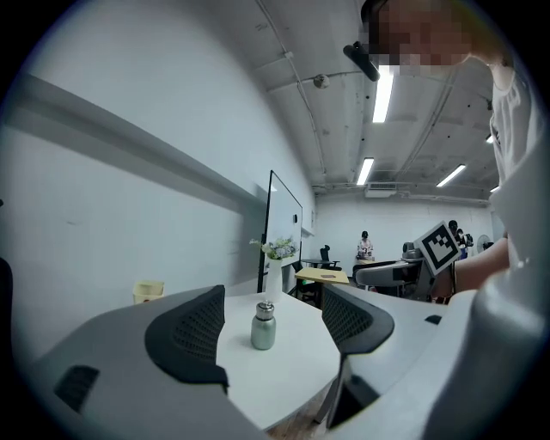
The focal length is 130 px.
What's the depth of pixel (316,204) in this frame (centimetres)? Approximately 506.5 cm.
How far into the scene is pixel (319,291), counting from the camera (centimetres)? Pixel (319,291) sits about 171.5 cm away.
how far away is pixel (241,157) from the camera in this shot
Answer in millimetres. Approximately 1016 mm.
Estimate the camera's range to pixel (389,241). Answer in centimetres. Somewhere near 364.4 cm.
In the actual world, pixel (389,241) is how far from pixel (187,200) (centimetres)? It comes to 545.4 cm.
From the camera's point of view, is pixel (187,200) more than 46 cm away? Yes.
